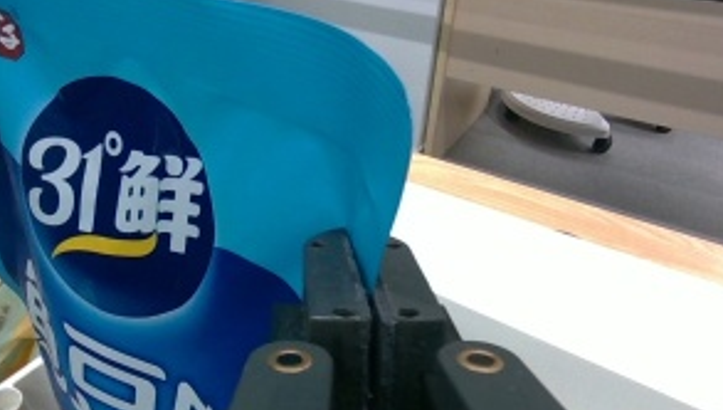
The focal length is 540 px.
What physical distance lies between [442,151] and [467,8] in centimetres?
48.8

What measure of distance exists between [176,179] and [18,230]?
0.084 metres

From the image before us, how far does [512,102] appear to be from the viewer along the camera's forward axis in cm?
201.8

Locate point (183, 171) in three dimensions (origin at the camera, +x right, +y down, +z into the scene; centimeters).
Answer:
(-4.2, -0.8, 12.2)

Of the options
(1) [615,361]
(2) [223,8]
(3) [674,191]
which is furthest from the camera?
(3) [674,191]

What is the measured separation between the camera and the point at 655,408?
25.4 centimetres

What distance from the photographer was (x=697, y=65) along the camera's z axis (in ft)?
4.243

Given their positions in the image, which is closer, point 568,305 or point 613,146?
point 568,305

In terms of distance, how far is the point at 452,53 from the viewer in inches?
60.96

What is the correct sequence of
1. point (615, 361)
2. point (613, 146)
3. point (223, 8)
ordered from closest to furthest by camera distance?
1. point (223, 8)
2. point (615, 361)
3. point (613, 146)

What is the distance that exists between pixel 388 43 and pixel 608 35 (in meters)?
0.559

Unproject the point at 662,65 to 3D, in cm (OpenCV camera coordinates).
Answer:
(68.3, -31.6, 132.4)

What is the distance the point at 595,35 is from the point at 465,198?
100.9 centimetres

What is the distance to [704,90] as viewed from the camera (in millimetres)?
1308

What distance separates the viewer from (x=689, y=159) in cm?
190.5

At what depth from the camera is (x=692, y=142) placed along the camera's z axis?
202.1 cm

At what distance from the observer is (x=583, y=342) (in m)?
0.375

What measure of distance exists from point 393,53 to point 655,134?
1077mm

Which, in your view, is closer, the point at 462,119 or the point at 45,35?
the point at 45,35

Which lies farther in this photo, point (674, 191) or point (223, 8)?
point (674, 191)

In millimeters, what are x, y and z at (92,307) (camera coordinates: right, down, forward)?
(-83, 32, 156)

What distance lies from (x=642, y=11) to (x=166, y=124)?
1409 mm

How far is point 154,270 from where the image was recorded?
0.143 meters
